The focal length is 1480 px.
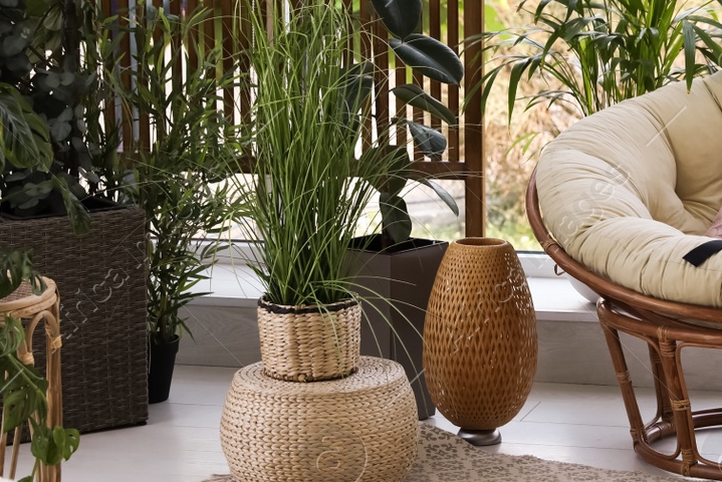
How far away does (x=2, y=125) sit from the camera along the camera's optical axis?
2.71 meters

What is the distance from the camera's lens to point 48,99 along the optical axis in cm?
381

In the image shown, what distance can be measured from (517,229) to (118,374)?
158cm

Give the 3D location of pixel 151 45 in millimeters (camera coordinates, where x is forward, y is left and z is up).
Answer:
(4331, 591, 555)

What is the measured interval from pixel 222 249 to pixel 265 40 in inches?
35.3

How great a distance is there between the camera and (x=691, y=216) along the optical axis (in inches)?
151

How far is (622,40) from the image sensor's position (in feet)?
13.2

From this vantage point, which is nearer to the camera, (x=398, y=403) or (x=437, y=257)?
(x=398, y=403)

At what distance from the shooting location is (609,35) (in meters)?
4.02

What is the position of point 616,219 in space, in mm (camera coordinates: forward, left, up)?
(3410, -591, 50)

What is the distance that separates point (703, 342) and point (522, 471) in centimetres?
55

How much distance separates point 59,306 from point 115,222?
28 centimetres

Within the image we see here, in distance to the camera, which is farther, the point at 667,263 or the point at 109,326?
the point at 109,326

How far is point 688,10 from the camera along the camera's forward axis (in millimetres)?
4538

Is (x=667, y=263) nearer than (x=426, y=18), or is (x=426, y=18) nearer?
(x=667, y=263)

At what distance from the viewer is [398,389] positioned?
3285 mm

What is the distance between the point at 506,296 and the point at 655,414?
2.20ft

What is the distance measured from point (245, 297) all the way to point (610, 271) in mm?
1561

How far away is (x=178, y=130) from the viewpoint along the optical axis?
410cm

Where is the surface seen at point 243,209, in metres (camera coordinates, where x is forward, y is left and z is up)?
(3.42, 0.26, 0.07)

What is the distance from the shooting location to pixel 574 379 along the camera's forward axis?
434 centimetres
